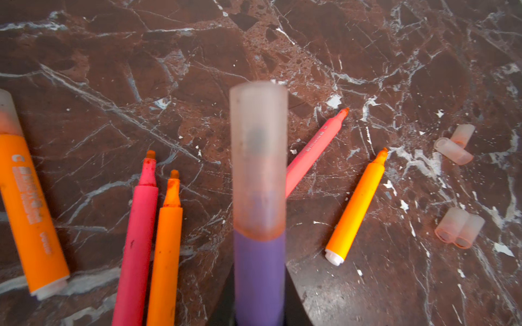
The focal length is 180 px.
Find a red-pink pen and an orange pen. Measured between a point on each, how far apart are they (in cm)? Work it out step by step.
Red-pink pen: at (138, 239), depth ≈ 11.7 cm
Orange pen: at (166, 254), depth ≈ 11.9 cm
Gap in the image plane ≈ 2.0 cm
Depth gap = 11.9 - 11.7 = 0.2 cm
Total distance = √(gap in the image plane² + depth gap²) = √(2.0² + 0.2²) = 2.0 cm
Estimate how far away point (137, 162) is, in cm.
14.1
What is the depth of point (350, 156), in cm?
18.8
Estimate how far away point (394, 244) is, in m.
0.174
